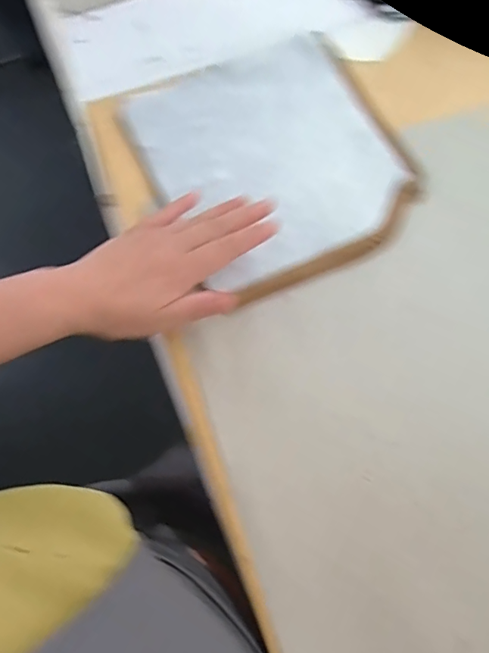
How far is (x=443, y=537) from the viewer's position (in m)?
0.328

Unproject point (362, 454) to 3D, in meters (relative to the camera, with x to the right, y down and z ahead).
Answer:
(0.091, 0.099, 0.365)

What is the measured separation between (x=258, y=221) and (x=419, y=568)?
27.5 centimetres

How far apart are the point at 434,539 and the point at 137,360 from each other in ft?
1.205

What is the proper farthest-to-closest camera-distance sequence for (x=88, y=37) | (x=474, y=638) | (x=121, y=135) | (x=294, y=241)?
(x=88, y=37)
(x=121, y=135)
(x=294, y=241)
(x=474, y=638)

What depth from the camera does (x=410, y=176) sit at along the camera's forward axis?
0.427m

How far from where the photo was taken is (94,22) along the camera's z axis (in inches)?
20.14

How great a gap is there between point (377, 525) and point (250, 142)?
337mm

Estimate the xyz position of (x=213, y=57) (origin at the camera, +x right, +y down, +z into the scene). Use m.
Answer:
(-0.031, -0.273, 0.481)

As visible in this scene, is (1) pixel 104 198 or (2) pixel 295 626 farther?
(1) pixel 104 198

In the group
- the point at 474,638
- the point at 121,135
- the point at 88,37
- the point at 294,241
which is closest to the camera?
the point at 474,638

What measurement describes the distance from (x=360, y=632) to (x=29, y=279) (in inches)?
12.83

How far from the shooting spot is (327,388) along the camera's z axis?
1.255 feet

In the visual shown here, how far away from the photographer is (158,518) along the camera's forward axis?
0.396 meters

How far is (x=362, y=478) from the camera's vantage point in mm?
359

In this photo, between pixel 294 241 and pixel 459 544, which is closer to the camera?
pixel 459 544

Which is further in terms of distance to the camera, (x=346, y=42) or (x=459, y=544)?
(x=346, y=42)

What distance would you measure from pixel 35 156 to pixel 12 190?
0.130m

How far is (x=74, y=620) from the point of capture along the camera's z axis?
17.5cm

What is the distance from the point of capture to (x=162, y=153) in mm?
440

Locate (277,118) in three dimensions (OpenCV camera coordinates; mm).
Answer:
(31, -193, 442)

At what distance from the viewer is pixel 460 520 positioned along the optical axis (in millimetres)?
328

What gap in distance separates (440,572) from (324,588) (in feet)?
0.262
